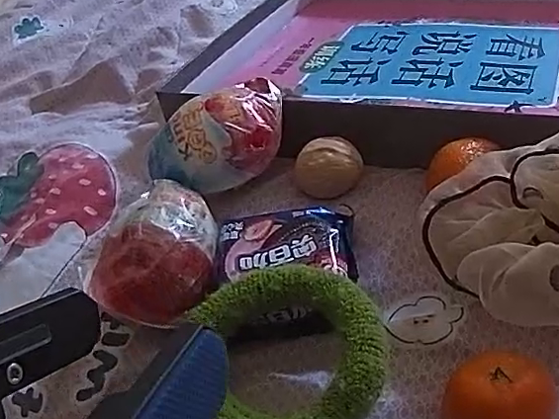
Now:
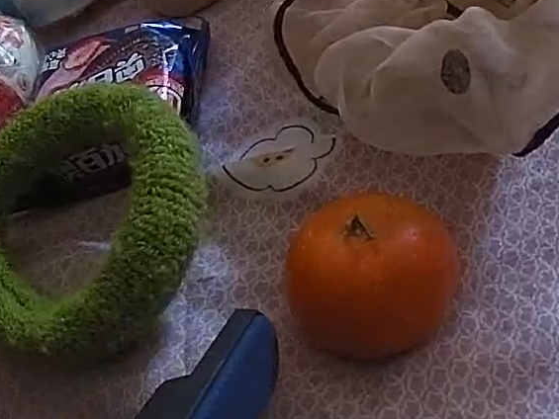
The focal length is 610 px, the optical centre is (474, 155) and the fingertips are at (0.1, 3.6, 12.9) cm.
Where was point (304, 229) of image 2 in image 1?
[457, 373]
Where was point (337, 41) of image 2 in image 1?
[476, 250]
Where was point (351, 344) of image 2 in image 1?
out of view
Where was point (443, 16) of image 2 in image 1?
[547, 236]
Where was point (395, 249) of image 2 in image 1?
[522, 387]
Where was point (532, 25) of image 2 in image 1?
out of view
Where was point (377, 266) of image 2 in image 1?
[513, 398]
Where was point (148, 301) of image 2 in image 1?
[358, 418]
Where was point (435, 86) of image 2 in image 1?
[545, 286]
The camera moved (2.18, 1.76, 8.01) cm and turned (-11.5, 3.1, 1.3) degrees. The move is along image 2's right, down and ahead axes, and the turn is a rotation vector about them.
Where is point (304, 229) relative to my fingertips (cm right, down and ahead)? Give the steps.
Match in image 1: (457, 373)
Lens distortion: small
With the camera's turn undone = (457, 373) rotated by (11.5, -3.1, -1.3) degrees = (429, 244)
Parallax in x = 429 - 304 = 125 px
Pixels from centre = 429 - 474 = -45 px
Depth = (focal length * move right - pixels from centre * move ahead) / parallax = (610 * 2.18 - (-45) * 8.01) / 125 = (1329.8 - (-360.45)) / 125 = 1690.25 / 125 = 13.5 cm
Right of the camera: about -3.9 cm
Down from the camera: about 1.7 cm
From the fingertips = (right, down, depth) - fingertips = (-3.9, 1.7, 13.5) - (0.1, 3.6, 12.9) = (-4.0, -1.9, 0.6) cm
If I closed now, would that point be between the fingertips? maybe
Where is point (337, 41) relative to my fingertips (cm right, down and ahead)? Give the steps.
Match in image 1: (476, 250)
Lens distortion: small
With the camera's turn undone = (476, 250) rotated by (11.5, -3.1, -1.3) degrees = (444, 127)
Parallax in x = 444 - 337 = 107 px
Pixels from centre = 444 - 474 = -30 px
Depth = (focal length * move right - pixels from centre * move ahead) / parallax = (610 * 2.18 - (-30) * 8.01) / 107 = (1329.8 - (-240.3)) / 107 = 1570.1 / 107 = 14.7 cm
Right of the camera = (x - centre x) * depth / focal length = (337 - 474) * 14.7 / 610 = -3.3 cm
Down from the camera = (y - centre y) * depth / focal length = (41 - 155) * 14.7 / 610 = -2.7 cm
From the fingertips = (right, down, depth) - fingertips = (-3.3, -2.7, 14.7) - (0.1, 3.6, 12.9) = (-3.4, -6.3, 1.8) cm
If I closed now, would that point be between the fingertips? no
